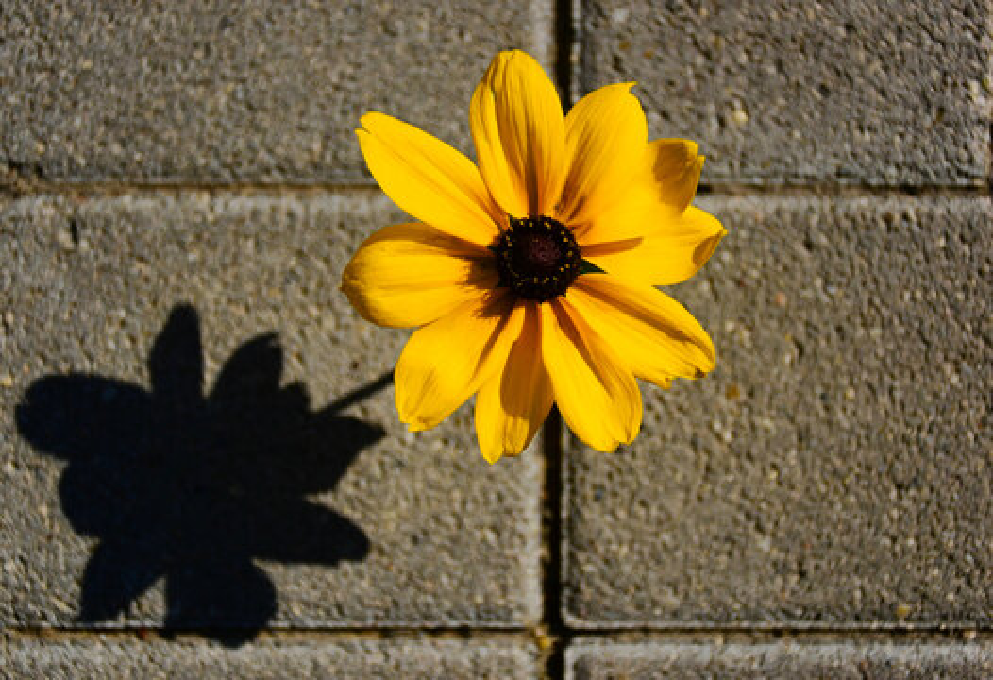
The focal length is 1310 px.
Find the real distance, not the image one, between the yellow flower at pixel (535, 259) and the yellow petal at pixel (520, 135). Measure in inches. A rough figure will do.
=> 1
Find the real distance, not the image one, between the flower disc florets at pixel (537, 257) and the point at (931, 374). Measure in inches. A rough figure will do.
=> 6
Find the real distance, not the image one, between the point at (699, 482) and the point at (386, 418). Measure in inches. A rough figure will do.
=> 3
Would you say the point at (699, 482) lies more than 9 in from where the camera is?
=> Yes.
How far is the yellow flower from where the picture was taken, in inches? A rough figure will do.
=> 10
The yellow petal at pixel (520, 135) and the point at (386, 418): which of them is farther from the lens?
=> point at (386, 418)
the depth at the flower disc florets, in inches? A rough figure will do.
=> 10
